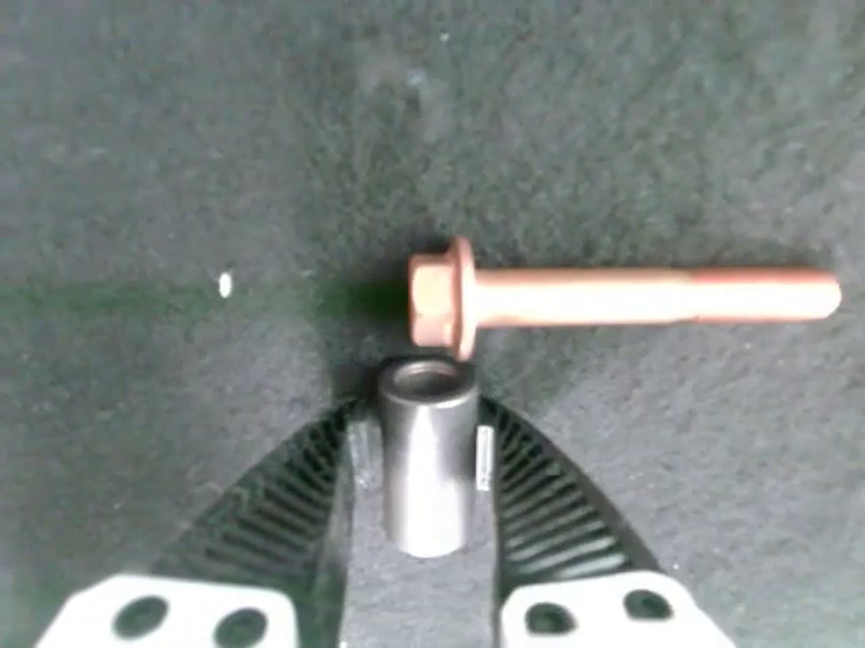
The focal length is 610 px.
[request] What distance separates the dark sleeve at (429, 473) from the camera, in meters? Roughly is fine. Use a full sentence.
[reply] Relative to the camera, the dark sleeve at (429, 473) sits at a depth of 0.12 m.
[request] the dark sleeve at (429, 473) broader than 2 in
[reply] No
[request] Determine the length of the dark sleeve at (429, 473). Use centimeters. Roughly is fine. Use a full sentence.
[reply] Taking its longest dimension, the dark sleeve at (429, 473) measures about 4 cm.
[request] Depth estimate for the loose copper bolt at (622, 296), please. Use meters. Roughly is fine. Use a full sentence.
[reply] Seen from the camera, the loose copper bolt at (622, 296) lies at a depth of 0.12 m.
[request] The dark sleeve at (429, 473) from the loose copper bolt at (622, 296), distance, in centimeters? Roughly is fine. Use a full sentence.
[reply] Between the dark sleeve at (429, 473) and the loose copper bolt at (622, 296), the distance is 5 cm.
